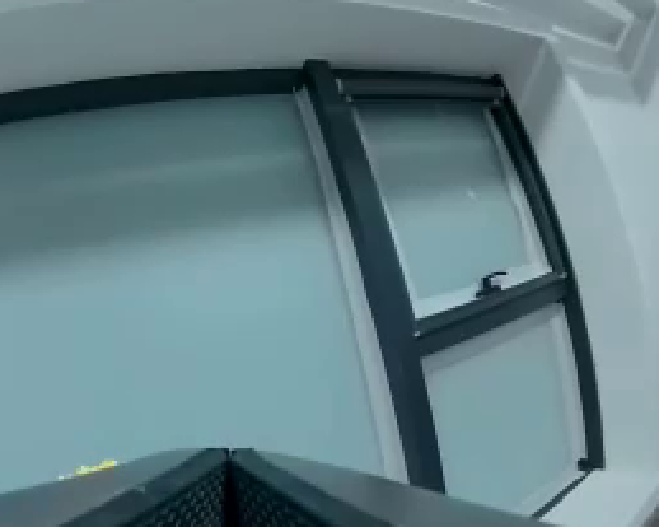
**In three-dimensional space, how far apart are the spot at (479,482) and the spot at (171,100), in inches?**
61.1 in

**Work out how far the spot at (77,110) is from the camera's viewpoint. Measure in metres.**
0.873 m

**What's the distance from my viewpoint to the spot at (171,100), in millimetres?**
1004 mm

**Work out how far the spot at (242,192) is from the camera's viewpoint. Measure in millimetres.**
1036 mm

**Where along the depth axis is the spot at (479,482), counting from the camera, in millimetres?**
1191 mm

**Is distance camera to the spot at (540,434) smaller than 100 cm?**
Nope

